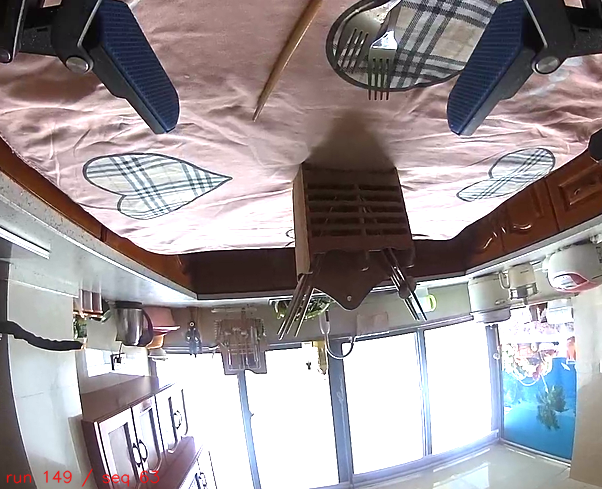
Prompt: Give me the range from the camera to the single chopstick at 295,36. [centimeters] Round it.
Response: 20 cm

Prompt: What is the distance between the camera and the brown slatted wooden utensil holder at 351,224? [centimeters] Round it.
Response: 40 cm

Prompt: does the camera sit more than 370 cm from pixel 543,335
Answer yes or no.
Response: no

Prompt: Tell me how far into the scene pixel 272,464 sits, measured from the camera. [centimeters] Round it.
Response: 199 cm

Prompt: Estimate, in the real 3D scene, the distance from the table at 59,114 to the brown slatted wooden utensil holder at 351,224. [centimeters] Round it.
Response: 36 cm

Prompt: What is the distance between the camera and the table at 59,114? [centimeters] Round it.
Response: 22 cm

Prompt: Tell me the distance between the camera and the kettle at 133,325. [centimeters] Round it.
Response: 143 cm

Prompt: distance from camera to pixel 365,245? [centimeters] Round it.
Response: 40 cm

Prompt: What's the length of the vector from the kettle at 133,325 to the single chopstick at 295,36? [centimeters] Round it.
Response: 159 cm

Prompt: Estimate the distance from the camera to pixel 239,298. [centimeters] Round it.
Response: 150 cm

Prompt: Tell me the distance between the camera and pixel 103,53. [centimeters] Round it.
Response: 6 cm

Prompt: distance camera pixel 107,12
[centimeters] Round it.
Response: 5 cm

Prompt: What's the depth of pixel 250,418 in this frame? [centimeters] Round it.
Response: 205 cm

